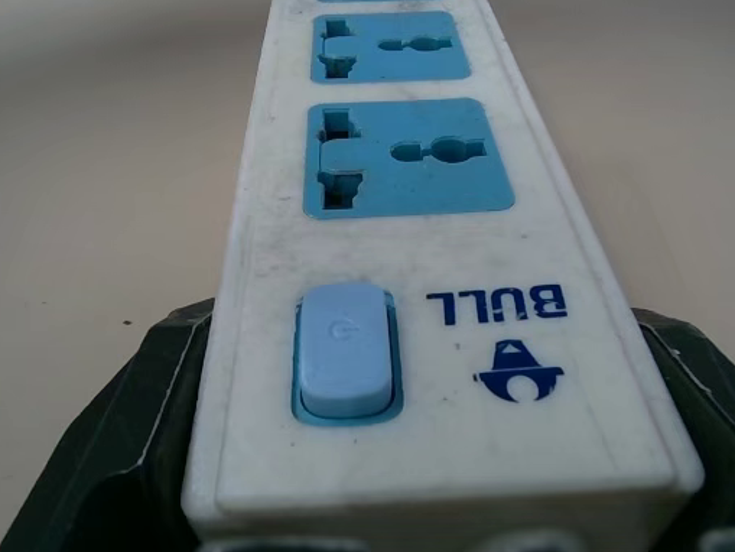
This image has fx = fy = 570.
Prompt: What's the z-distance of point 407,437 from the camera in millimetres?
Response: 62 mm

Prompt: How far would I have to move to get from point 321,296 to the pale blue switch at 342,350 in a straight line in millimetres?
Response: 8 mm

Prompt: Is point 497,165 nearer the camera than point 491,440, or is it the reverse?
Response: point 491,440

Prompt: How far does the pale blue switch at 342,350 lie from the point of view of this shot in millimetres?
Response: 66 mm

